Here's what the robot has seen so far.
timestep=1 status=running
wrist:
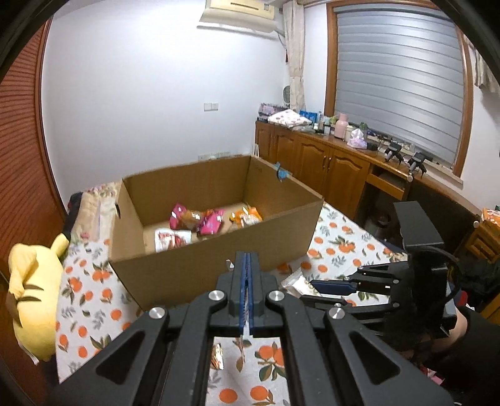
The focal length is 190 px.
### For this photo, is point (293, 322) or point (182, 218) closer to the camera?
point (293, 322)

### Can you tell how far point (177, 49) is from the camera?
approx. 1.359 m

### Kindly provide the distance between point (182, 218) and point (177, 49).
approx. 1.994 m

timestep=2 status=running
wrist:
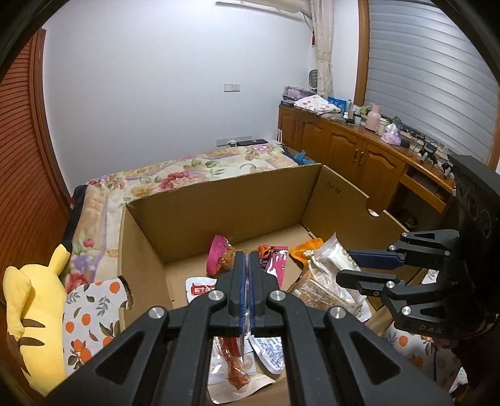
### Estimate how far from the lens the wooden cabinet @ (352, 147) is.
approx. 1.310 m

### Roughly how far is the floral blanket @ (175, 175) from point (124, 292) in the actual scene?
approx. 0.917 m

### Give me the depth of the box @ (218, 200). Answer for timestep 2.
approx. 0.257 m

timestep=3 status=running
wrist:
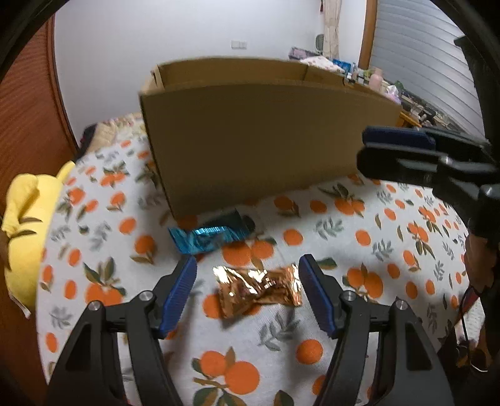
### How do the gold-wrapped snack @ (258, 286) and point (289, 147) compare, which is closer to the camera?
the gold-wrapped snack @ (258, 286)

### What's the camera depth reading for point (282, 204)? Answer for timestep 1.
approx. 0.372 m

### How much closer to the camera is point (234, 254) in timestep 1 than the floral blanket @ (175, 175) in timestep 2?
0.812 m

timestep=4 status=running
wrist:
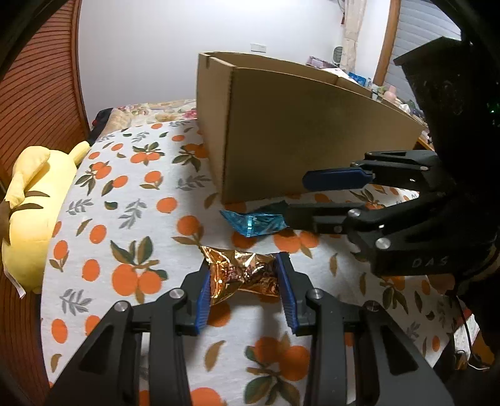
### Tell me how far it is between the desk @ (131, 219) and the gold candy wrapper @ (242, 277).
approx. 0.120 m

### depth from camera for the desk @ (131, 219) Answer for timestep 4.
approx. 0.155 m

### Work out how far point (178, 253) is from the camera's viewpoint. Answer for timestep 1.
approx. 0.191 m

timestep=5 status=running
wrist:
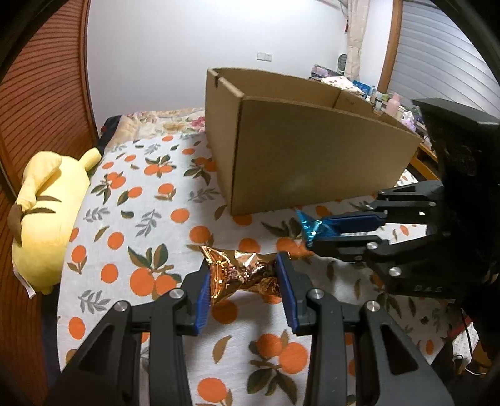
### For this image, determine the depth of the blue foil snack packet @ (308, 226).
approx. 0.151 m

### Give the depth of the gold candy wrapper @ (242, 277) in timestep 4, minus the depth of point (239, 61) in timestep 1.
-1.631 m

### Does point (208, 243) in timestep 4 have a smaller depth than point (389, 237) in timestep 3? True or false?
true

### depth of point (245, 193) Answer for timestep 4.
approx. 0.180 m

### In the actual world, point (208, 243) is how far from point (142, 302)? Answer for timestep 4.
approx. 0.072 m

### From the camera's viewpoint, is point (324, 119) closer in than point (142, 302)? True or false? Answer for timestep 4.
false

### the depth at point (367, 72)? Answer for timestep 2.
approx. 1.252 m

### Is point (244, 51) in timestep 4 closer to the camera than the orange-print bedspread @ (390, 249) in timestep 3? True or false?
false

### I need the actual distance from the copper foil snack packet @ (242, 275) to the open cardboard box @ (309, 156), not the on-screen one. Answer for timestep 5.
approx. 0.121 m

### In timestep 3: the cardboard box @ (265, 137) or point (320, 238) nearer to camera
the cardboard box @ (265, 137)

